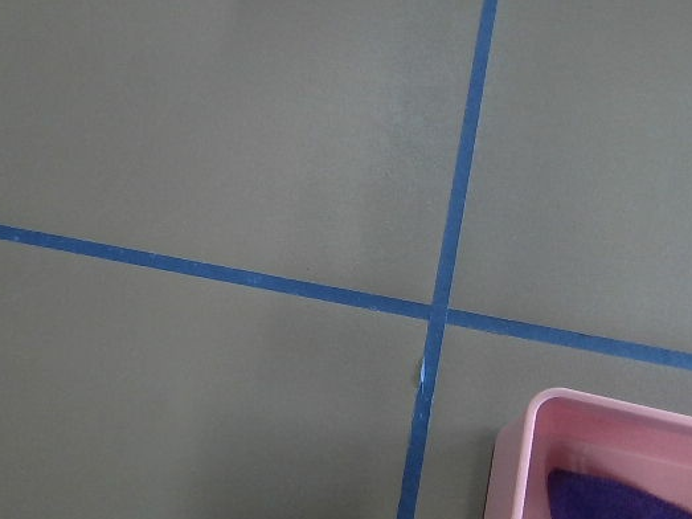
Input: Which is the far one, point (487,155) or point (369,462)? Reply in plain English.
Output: Point (487,155).
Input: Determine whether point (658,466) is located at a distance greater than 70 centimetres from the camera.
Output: No
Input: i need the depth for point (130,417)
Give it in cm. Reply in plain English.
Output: Somewhere near 37.5 centimetres.
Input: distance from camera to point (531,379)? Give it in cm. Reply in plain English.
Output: About 37.9 centimetres from the camera.
